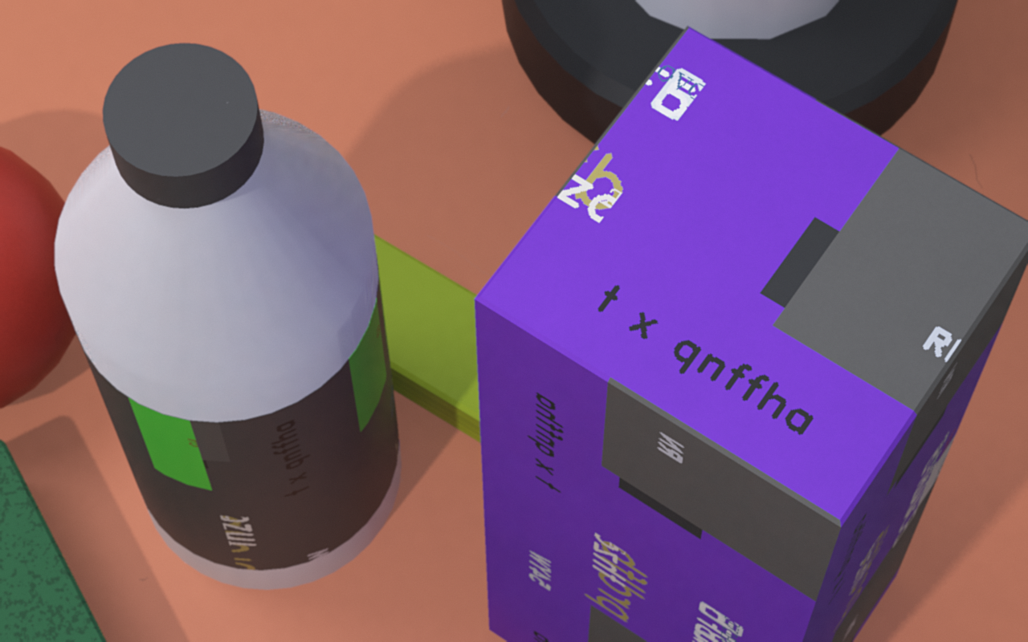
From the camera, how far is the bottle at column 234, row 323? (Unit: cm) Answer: roughly 48.7 cm
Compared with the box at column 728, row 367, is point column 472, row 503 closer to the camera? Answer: nope
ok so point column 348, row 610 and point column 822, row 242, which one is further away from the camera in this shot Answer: point column 348, row 610
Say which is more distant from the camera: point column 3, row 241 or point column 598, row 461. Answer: point column 3, row 241
